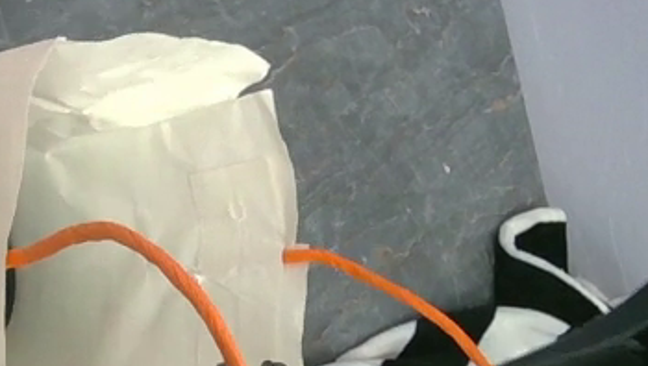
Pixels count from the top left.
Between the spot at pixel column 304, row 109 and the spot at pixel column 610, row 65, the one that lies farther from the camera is the spot at pixel column 610, row 65.
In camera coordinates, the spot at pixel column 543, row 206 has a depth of 0.852 metres.
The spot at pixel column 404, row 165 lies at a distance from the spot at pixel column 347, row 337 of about 0.171 metres.
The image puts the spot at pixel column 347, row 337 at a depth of 0.634 metres.
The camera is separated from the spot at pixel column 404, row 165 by 0.721 metres.
